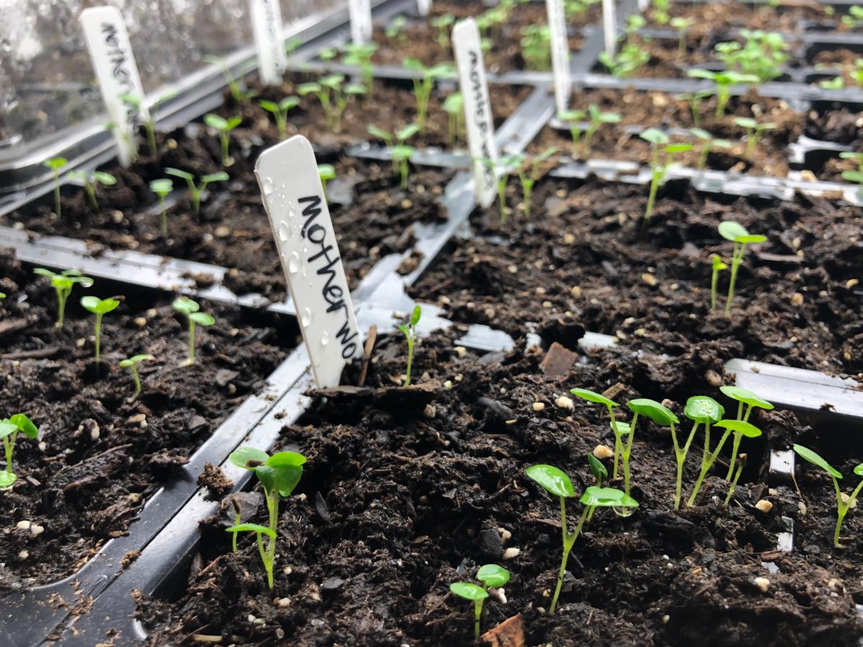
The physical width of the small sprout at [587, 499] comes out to 2.3 centimetres.
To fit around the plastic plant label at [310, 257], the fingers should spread 1.3 centimetres.
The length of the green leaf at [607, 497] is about 1.1 centimetres.
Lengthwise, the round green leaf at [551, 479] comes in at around 1.1 centimetres.
